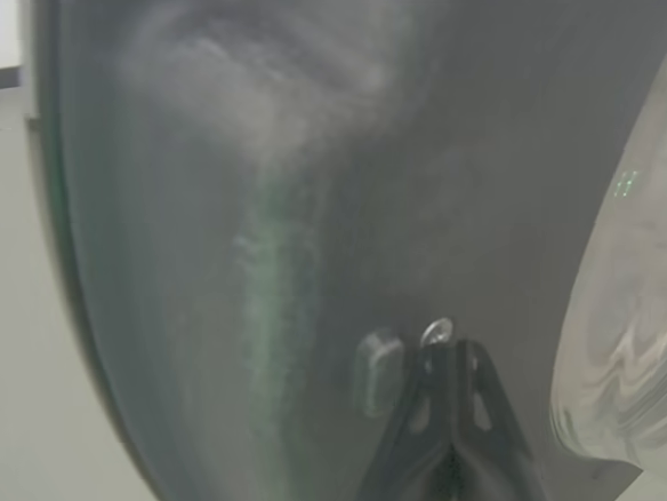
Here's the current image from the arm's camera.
From where the camera sits, does the surface at column 32, row 288 lie nearer than the surface at column 109, row 482? (Y/N)
Answer:
N.
Is the surface at column 24, row 463 at less than 900 mm from the camera? (Y/N)
Answer:
Y.
Range to the surface at column 18, row 241, in mm?
Answer:
986 mm.
Between the surface at column 24, row 463 and the surface at column 18, row 241, what's the distance, in mm?
Answer:
418 mm.
Find the distance between the surface at column 61, row 461 and the camera. (Unit: mm)
Answer:
673 mm.
Tell me if the surface at column 101, row 490 is nearer to the camera than 500 mm. (Y/N)
Answer:
N.
